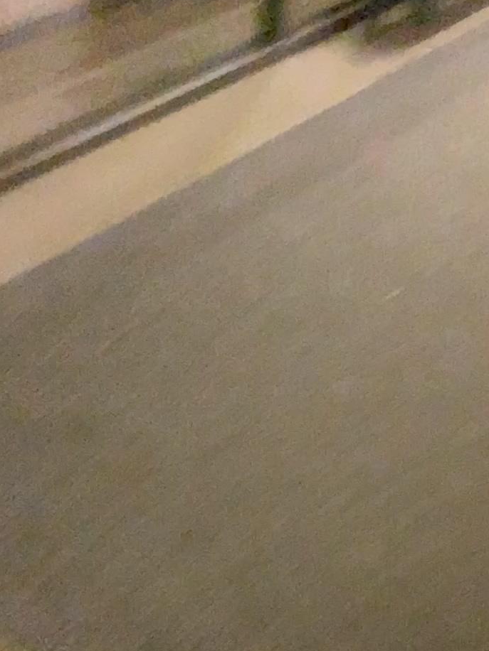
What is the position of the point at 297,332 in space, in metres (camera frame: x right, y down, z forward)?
(0.11, 0.01, 2.34)

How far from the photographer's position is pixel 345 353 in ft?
7.51

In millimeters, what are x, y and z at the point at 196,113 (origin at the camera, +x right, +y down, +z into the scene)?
(-125, -559, 3076)

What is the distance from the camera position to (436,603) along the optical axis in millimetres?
1779

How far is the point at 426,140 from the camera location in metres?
3.00

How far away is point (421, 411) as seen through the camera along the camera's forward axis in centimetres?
215

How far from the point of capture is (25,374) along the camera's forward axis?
7.21 feet

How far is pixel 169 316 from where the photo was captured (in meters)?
2.37

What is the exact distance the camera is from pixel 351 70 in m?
3.32

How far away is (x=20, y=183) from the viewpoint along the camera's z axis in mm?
2741

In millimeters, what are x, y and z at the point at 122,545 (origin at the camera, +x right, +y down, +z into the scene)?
(-203, 364, 1864)

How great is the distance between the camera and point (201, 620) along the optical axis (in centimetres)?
175
